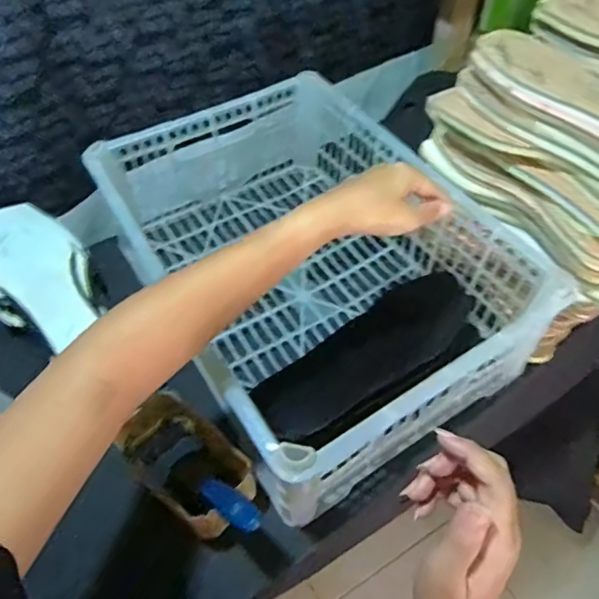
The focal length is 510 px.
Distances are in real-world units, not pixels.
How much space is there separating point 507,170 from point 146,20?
529 mm

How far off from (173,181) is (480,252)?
0.38 meters

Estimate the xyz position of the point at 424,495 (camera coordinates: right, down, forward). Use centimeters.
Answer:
(7.8, 12.3, 31.8)

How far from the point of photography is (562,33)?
51.8 cm

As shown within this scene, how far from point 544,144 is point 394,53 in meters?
0.64

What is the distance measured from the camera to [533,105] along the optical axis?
46.2 centimetres

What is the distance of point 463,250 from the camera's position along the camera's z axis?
1.808ft

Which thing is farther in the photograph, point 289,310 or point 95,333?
point 289,310

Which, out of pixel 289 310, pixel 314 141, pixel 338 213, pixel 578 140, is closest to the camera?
pixel 338 213

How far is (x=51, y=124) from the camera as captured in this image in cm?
69.1

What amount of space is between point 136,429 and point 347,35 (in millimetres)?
786

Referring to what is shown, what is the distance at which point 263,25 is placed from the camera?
2.674 ft

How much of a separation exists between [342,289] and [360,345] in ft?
0.44

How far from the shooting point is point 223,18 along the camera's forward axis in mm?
763

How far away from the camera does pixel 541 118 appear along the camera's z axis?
0.46 metres

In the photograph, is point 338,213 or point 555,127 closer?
point 338,213

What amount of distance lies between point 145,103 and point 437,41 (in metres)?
0.61

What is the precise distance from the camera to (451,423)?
1.748 ft

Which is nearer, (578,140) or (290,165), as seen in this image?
(578,140)

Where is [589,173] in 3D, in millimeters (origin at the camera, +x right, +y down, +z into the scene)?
(255, -111, 444)

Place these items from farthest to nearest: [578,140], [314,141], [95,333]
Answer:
[314,141] > [578,140] > [95,333]

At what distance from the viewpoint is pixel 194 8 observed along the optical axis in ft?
2.39

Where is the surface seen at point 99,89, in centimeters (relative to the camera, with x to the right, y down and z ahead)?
(-28.2, -29.7, 71.5)
